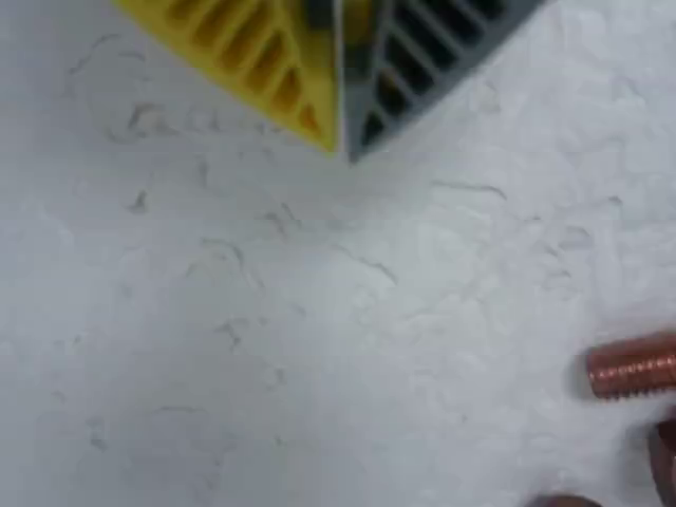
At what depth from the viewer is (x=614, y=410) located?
0.463ft
